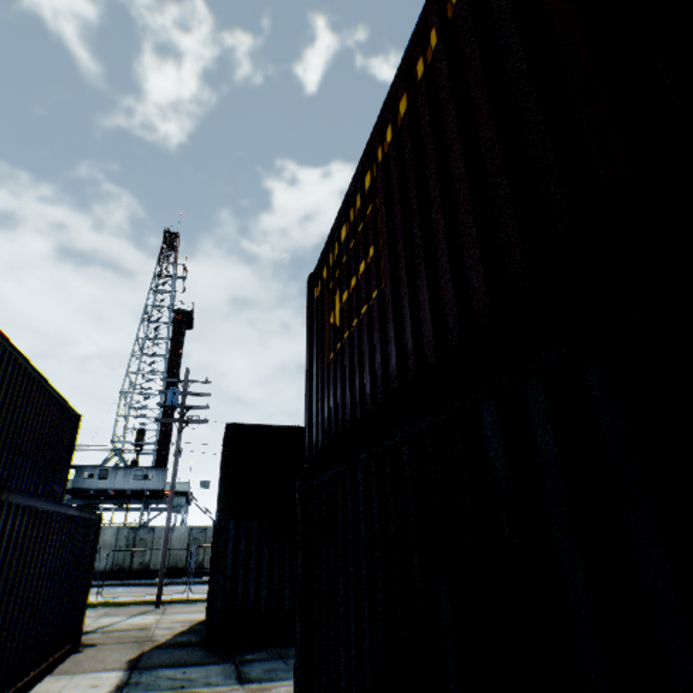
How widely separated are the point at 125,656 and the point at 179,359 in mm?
39411

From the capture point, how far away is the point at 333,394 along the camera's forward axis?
507 centimetres

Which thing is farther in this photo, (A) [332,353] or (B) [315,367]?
(B) [315,367]

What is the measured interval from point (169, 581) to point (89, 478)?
467 inches

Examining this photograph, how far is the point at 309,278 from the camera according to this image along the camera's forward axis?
22.5 feet

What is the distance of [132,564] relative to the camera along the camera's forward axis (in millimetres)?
31752

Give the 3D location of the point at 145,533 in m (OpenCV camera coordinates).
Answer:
(-14.59, 13.53, 32.67)

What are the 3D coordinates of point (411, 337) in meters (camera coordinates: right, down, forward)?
(0.45, -0.06, 3.16)

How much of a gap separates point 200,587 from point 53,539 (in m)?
22.7

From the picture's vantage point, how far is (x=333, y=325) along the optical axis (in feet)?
17.7

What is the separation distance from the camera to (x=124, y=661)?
964cm

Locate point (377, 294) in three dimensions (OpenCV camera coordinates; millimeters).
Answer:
(268, -458, 3936)

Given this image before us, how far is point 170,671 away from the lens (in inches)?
350

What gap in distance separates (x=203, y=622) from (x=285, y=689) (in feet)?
25.6

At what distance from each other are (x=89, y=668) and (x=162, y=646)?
2110mm

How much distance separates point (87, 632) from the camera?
12725 millimetres

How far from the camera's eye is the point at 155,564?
32148 mm

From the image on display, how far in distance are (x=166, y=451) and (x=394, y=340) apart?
1757 inches

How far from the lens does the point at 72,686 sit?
7.93 meters
